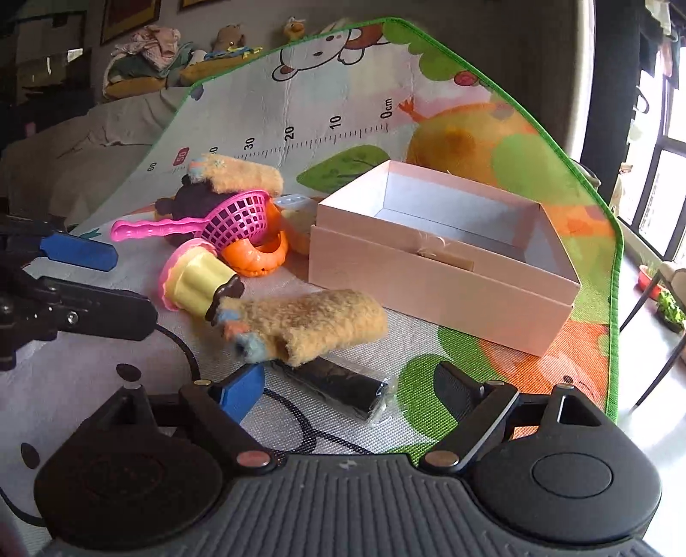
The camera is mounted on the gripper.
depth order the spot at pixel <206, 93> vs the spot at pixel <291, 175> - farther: the spot at pixel <206, 93>
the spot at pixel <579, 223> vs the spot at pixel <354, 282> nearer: the spot at pixel <354, 282>
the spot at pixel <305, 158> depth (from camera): 54.9 cm
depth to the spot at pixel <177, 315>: 20.8 cm
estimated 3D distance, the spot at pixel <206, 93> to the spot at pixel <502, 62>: 92.3 cm
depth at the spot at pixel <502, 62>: 77.1 cm
